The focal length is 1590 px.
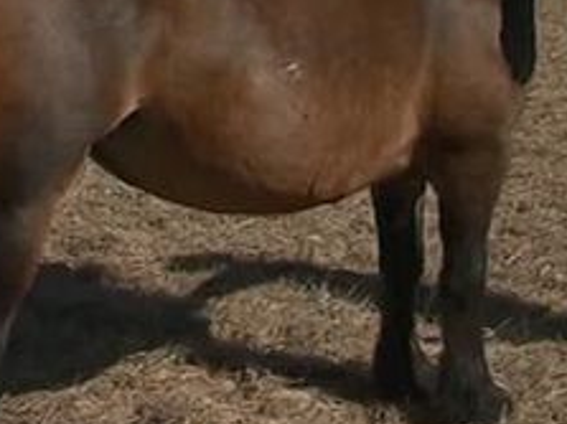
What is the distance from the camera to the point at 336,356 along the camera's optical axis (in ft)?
18.4

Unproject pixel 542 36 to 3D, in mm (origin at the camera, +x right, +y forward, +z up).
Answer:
(1968, 11923, 1330)

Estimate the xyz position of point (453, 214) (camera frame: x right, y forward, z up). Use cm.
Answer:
(51, 473, -1)

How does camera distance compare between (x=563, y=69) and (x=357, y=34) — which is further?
(x=563, y=69)

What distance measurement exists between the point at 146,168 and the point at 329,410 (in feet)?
4.28

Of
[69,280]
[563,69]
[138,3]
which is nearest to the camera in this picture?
[138,3]

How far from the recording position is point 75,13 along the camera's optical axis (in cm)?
374

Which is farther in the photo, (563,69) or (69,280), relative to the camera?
(563,69)

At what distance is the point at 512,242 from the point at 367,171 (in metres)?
2.58

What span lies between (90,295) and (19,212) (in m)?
2.43

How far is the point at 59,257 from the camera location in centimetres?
668

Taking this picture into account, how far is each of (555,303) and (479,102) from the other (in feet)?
5.99

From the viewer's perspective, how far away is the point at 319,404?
16.8ft

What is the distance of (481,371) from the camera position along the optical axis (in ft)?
16.2

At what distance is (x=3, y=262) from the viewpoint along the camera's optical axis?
12.6 feet

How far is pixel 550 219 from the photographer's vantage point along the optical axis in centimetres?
715

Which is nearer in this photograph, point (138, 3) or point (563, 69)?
point (138, 3)

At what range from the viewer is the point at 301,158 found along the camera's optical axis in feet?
13.8

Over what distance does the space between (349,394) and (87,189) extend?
111 inches

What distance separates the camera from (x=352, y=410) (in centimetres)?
510

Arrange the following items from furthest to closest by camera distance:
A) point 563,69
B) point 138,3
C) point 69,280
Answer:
point 563,69 → point 69,280 → point 138,3

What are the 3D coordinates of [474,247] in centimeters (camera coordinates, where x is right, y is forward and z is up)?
(58, 482, -11)

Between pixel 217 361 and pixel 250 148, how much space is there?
5.09 ft
